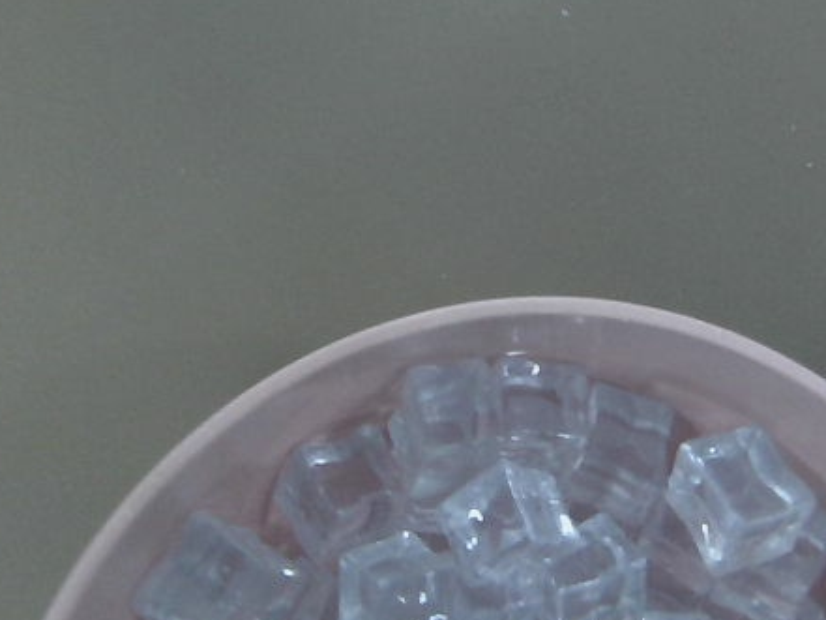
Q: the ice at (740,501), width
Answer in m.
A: roughly 0.025 m
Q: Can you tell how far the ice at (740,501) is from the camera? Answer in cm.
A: Maybe 18.6 cm.
